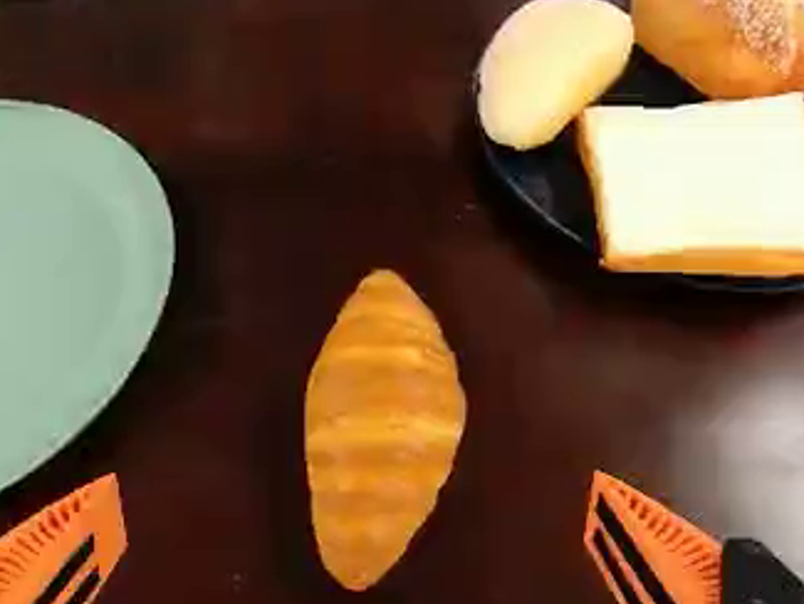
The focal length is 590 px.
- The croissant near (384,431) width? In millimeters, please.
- 64 millimeters
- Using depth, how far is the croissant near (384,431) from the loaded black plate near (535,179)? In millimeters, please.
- 189 millimeters
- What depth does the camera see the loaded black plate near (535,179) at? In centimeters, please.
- 33.1 centimeters
